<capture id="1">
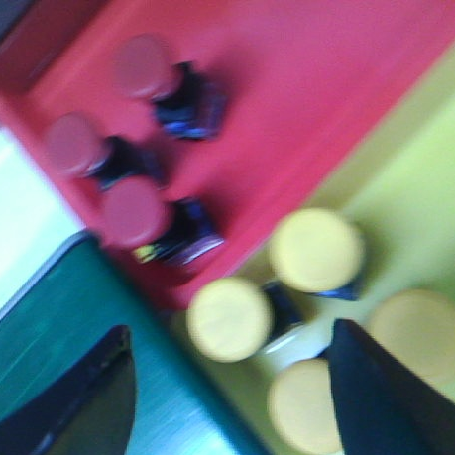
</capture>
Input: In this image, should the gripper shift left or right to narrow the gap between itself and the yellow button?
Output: right
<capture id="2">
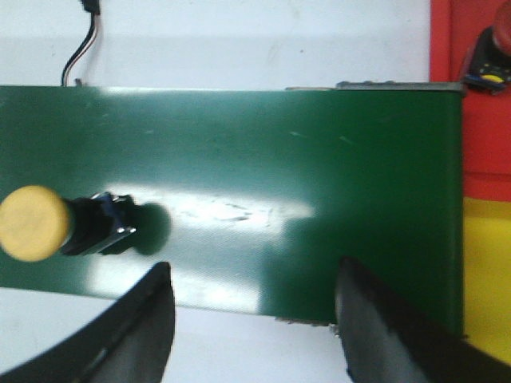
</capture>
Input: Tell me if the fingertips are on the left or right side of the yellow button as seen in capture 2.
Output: right
